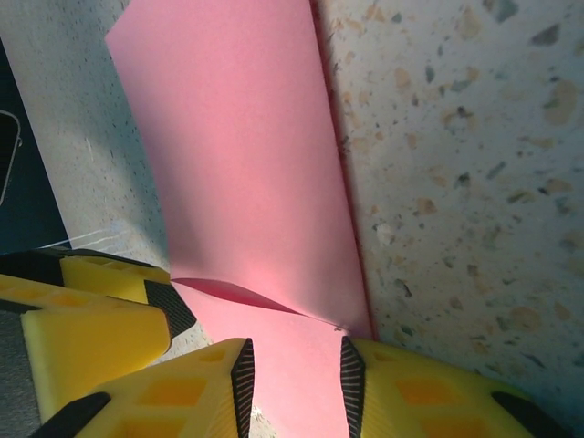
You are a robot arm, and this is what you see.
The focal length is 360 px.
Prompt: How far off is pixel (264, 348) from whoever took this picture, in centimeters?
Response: 13.2 cm

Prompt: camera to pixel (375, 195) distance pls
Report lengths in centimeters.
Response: 7.5 cm

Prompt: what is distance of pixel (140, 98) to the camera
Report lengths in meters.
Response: 0.148 m

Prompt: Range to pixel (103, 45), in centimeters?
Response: 17.3 cm

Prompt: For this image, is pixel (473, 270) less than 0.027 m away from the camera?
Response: nope

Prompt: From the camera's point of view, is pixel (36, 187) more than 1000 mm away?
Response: nope

